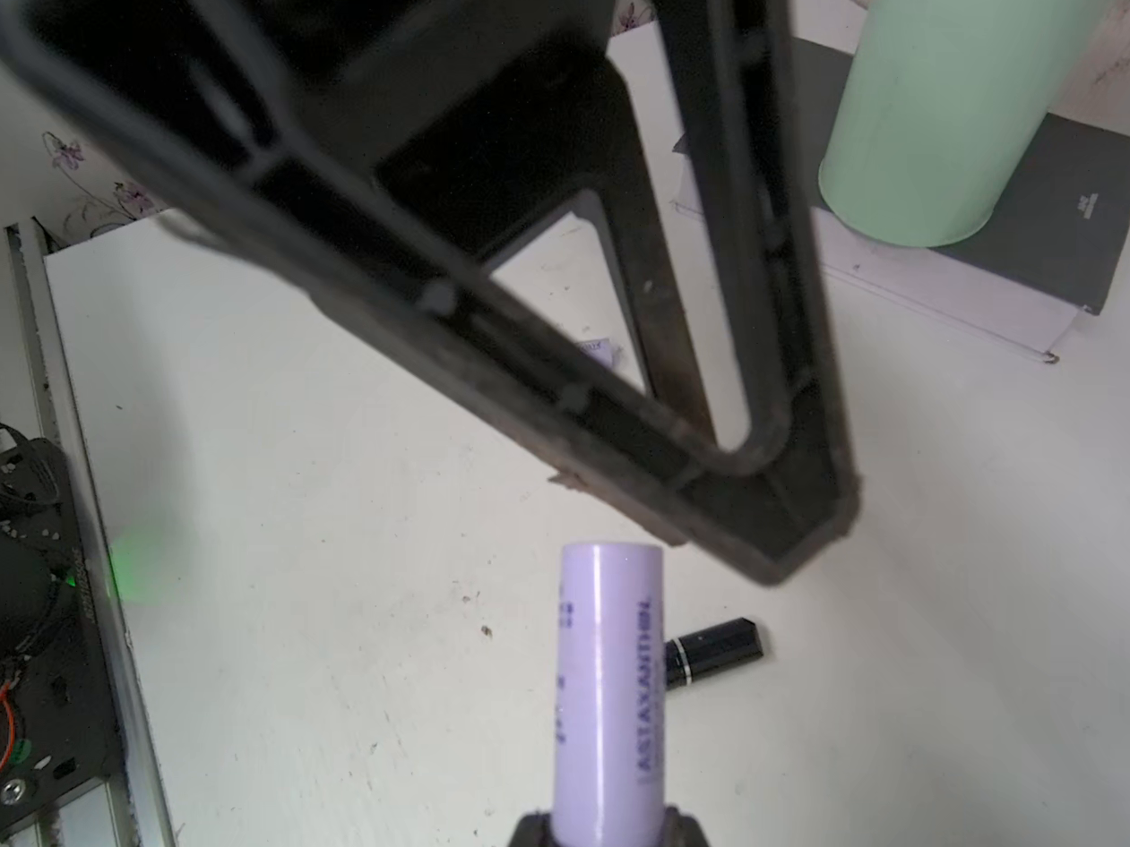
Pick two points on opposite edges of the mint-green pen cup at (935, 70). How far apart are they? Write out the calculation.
Physical span: about 10.0 cm
Endpoints: (863, 31), (1037, 127)
Apparent span = sqrt((1037 - 863)^2 + (127 - 31)^2) = 199 px
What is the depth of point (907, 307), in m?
0.39
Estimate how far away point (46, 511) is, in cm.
32.5
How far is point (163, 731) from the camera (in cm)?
28.4
